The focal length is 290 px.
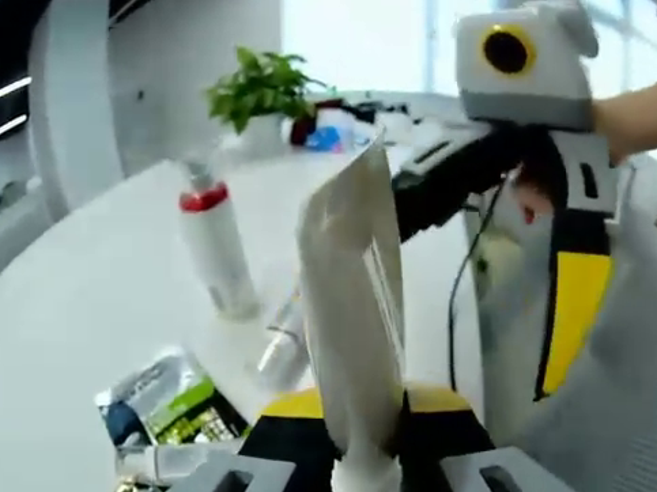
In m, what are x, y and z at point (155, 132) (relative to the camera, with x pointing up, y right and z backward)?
(1.204, -1.830, -2.471)

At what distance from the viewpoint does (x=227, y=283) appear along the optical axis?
0.832ft

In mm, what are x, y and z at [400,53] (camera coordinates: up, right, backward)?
(1437, 494, -1747)

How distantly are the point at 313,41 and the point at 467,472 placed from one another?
241.9 cm

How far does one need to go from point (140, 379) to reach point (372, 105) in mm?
1445

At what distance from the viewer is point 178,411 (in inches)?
7.08

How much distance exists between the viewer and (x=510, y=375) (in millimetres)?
193

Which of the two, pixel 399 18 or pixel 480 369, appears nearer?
pixel 480 369

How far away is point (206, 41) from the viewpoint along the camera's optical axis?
1917mm

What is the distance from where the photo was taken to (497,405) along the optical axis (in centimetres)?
17.2

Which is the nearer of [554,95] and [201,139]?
[554,95]

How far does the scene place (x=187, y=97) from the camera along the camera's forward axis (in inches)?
87.80

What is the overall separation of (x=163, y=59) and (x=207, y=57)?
1.835 feet

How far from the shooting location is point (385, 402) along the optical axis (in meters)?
0.073

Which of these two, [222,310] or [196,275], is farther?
[196,275]

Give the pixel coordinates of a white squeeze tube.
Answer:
(361, 296)

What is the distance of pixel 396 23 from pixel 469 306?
7.233ft

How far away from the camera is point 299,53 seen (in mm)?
1894
